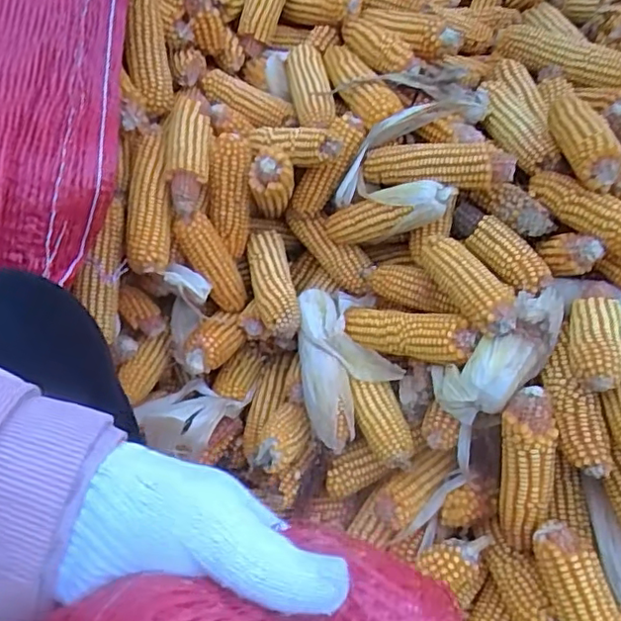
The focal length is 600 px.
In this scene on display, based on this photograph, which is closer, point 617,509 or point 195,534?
point 195,534

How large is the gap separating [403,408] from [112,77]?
1.414 ft

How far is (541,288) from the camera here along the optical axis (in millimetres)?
573

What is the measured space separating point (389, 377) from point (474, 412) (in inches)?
3.80

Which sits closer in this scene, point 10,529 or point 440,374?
point 10,529

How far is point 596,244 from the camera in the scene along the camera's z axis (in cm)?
56.1

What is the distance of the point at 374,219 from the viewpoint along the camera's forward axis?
2.022 ft

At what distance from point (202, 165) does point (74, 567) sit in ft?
1.511

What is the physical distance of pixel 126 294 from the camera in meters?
0.665

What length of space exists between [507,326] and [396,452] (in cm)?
16.4

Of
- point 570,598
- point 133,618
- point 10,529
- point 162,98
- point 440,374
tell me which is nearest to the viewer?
point 133,618

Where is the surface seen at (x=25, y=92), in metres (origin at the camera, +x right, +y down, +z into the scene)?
(-0.244, -0.187, 0.511)

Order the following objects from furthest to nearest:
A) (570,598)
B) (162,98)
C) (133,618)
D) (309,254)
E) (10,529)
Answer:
(309,254) → (162,98) → (570,598) → (10,529) → (133,618)

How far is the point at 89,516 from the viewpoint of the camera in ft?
0.728

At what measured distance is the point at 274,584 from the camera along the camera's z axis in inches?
8.18

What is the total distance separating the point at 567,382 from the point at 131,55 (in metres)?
0.544

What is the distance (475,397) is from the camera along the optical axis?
1.743ft

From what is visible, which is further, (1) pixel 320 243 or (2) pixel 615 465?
(1) pixel 320 243

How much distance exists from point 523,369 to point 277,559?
369 millimetres

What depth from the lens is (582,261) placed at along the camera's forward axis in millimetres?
576

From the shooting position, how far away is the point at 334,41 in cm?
71.7

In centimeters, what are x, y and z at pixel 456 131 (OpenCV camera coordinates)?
(15.5, -19.0, 63.3)

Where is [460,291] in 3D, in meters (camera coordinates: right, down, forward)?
(0.140, -0.018, 0.558)
